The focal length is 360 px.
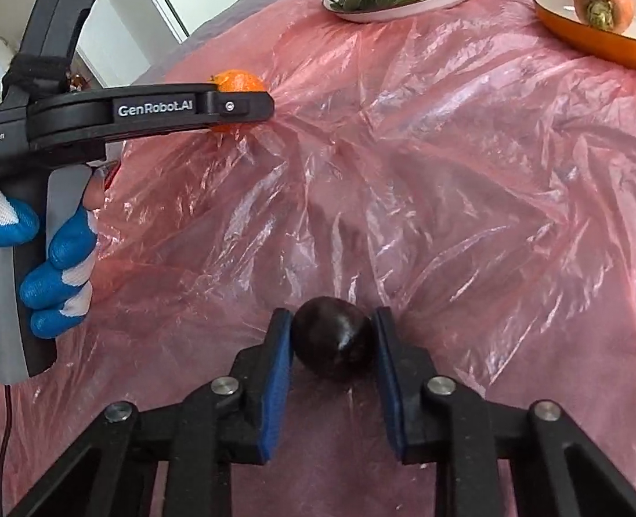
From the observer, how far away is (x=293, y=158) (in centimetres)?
18.0

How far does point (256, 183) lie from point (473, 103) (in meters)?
0.119

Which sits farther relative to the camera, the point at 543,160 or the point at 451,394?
the point at 543,160

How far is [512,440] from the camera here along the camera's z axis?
0.212 feet

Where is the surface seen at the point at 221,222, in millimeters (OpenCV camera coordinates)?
(-48, -18, 174)

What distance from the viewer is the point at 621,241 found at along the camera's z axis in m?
0.087

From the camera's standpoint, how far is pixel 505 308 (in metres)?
0.099

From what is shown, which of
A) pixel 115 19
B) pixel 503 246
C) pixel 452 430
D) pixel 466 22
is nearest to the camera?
pixel 452 430

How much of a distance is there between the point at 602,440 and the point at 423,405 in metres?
0.053

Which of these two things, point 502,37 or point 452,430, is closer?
point 452,430

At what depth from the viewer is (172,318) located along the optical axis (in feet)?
0.497

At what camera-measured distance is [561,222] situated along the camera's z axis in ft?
0.334

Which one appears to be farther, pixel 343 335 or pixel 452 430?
pixel 343 335

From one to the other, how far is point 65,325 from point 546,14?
1.177ft

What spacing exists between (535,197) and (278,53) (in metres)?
0.235

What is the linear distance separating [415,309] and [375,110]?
0.374ft

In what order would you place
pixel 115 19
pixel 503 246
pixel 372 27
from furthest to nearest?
pixel 115 19 → pixel 372 27 → pixel 503 246

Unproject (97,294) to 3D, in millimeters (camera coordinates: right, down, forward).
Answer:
(-133, 25, 187)

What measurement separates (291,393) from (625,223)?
5.09 inches

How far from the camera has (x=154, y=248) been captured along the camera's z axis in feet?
0.609

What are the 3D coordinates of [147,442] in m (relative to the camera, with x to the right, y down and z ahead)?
(-0.039, 0.043, 0.068)

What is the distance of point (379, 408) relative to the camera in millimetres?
101

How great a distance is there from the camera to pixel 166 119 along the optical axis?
5.00 inches
